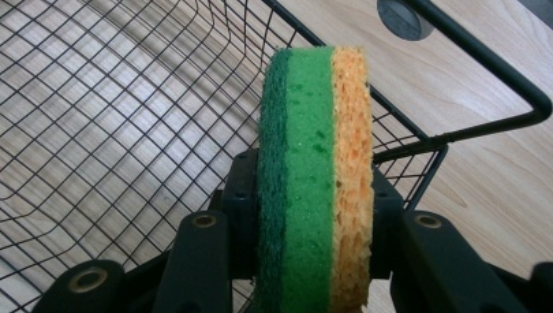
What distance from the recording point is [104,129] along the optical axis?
163 mm

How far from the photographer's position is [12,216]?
0.478ft

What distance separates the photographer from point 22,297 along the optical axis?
142 millimetres

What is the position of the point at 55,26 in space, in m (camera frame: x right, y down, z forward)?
(-0.128, -0.075, 0.168)

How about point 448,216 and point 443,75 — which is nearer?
point 448,216

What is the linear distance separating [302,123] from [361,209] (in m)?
0.02

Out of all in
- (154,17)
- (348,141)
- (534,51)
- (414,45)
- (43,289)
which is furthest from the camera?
(534,51)

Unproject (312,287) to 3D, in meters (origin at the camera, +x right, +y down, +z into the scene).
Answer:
(0.008, 0.029, 0.066)

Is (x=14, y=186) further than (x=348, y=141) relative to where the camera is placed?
Yes

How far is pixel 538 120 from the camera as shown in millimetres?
77

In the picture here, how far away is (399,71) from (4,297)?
0.26 meters

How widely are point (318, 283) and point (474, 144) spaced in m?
0.20

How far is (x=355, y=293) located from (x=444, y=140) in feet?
0.24

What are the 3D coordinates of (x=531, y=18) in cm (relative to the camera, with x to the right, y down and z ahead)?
(21.3, -11.5, 24.8)

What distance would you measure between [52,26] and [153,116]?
78 mm

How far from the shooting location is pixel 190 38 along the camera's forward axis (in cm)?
18.2

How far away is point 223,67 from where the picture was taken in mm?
183

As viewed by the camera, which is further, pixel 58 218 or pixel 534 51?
pixel 534 51

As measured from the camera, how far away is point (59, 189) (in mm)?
153

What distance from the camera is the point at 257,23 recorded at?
19.2cm

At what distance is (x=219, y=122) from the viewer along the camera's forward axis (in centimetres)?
17.7

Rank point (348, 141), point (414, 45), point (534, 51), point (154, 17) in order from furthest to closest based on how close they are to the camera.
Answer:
1. point (534, 51)
2. point (414, 45)
3. point (154, 17)
4. point (348, 141)

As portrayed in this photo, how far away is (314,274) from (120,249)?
0.13 meters
